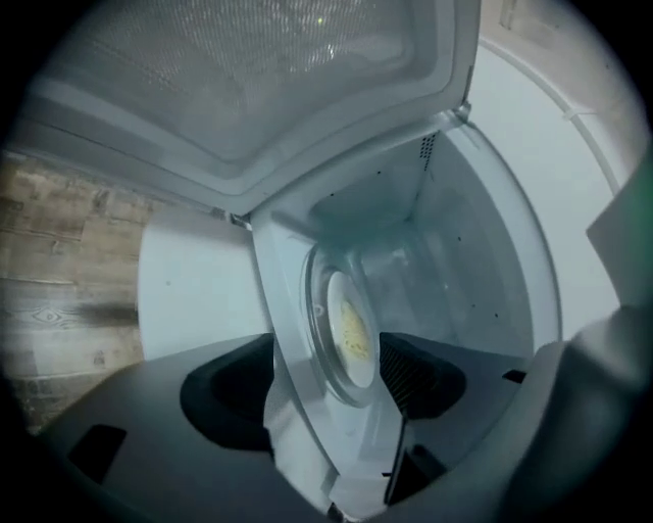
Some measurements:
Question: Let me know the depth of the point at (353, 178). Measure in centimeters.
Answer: 13 centimeters

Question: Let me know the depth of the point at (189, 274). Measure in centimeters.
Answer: 10 centimeters

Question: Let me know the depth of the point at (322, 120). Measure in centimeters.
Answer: 8 centimeters

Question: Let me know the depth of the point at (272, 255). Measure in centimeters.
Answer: 14 centimeters

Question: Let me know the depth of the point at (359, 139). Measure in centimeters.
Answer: 10 centimeters

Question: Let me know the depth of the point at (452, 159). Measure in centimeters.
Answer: 10 centimeters

